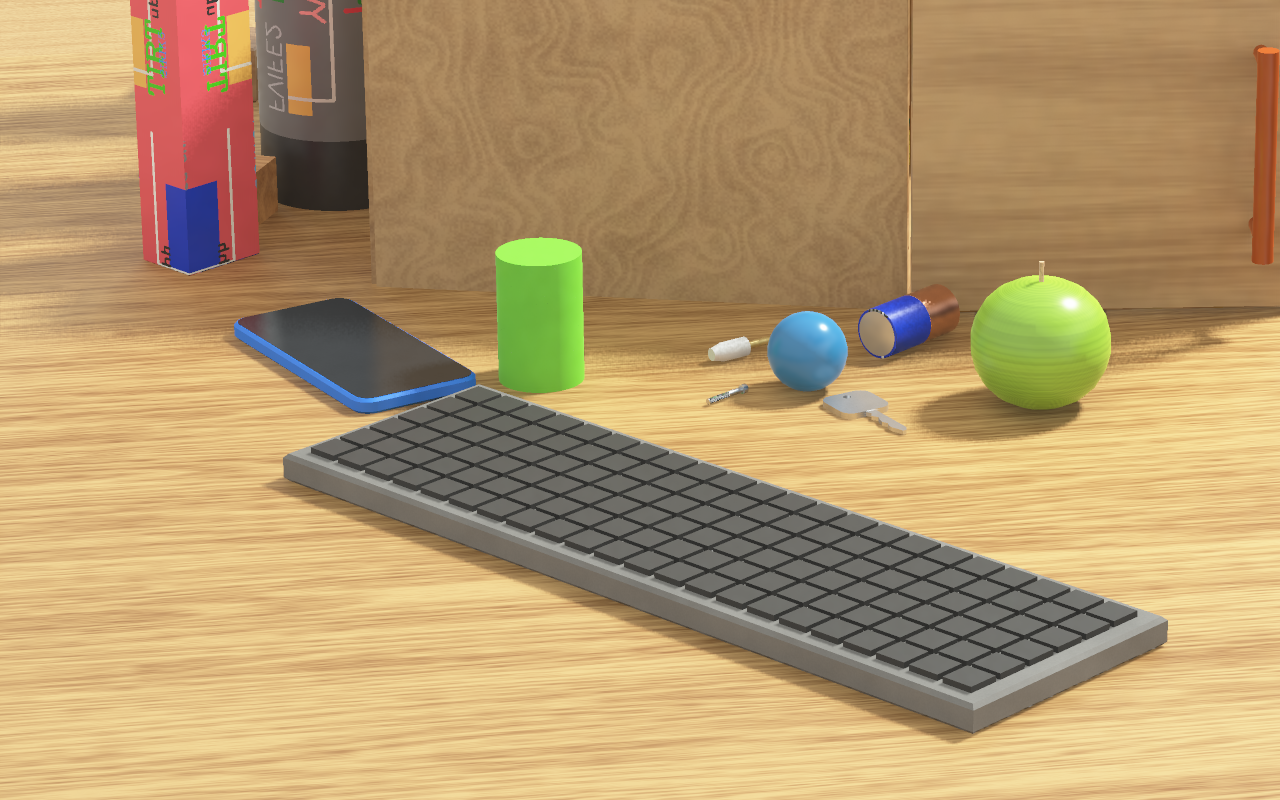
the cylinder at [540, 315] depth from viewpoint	2.55 m
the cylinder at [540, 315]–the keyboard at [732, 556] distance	0.27 m
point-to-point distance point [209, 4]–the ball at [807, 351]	0.39 m
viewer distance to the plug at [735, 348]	2.60 m
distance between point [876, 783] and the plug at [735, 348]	0.51 m
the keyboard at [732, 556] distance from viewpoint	2.32 m
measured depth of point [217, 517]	2.41 m
